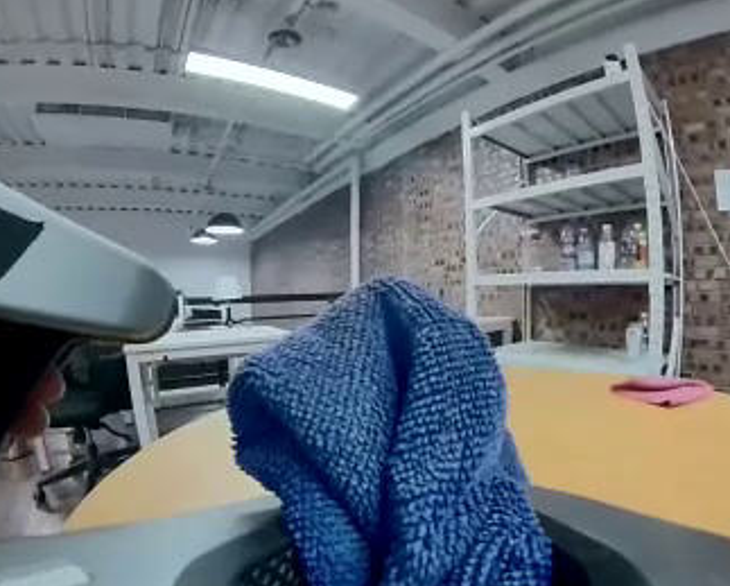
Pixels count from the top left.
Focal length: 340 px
The spot at x=129, y=356 sits 1.38m from the camera.
The vector from the spot at x=358, y=150 to the spot at x=532, y=326 has a length of 2.85m.
A straight line from the spot at x=118, y=449 to the spot at x=525, y=130 would be 2.92m long.
Measured point to point, the spot at x=129, y=356 and the spot at x=692, y=114 are 3.01m apart.
From where the picture was taken, the spot at x=692, y=114 is about 1.20m away.
Of the spot at x=525, y=130 and the spot at x=606, y=100, the lower depth value goes to the spot at x=606, y=100.
